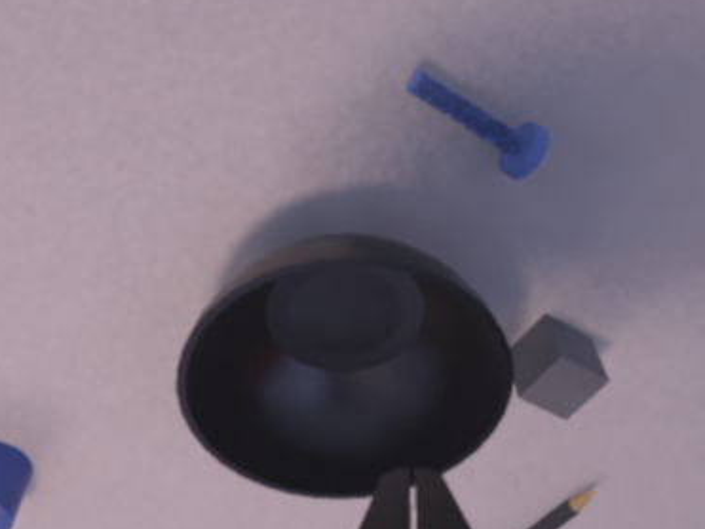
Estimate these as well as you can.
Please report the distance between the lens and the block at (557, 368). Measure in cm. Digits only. 28.3
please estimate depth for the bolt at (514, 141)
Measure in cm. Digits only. 24.0
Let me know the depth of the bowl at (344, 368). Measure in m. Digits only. 0.308
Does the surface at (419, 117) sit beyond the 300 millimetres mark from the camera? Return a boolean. false
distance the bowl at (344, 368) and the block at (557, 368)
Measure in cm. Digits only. 8.4
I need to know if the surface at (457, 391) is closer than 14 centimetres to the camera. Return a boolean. false
